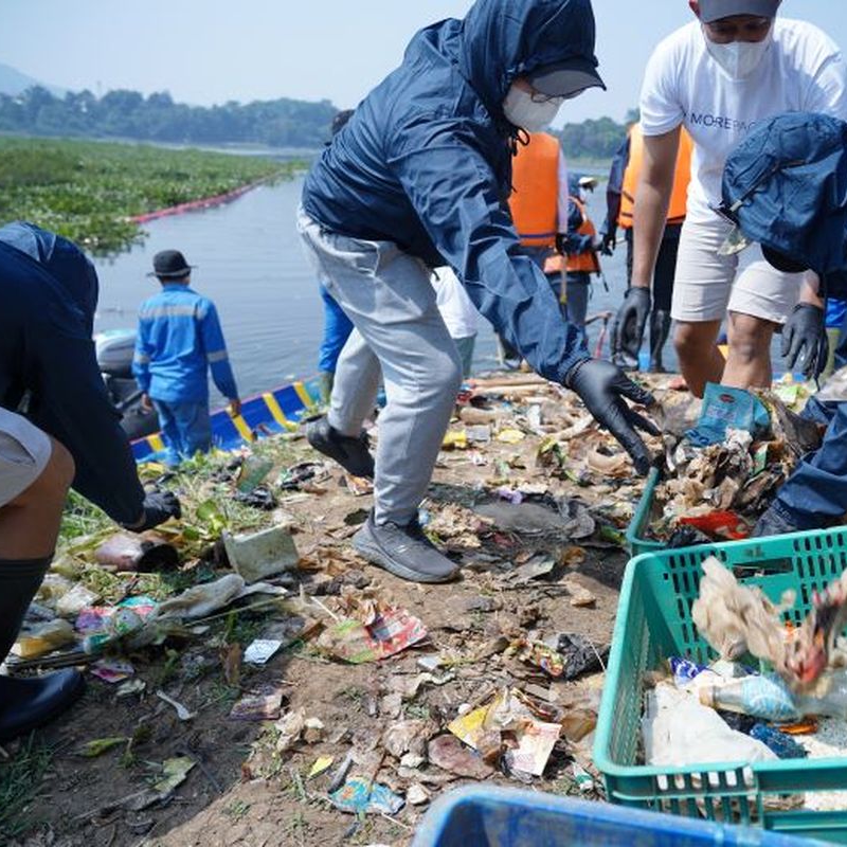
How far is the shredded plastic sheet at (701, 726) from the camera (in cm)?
162.9
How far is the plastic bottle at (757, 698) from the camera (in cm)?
175.7
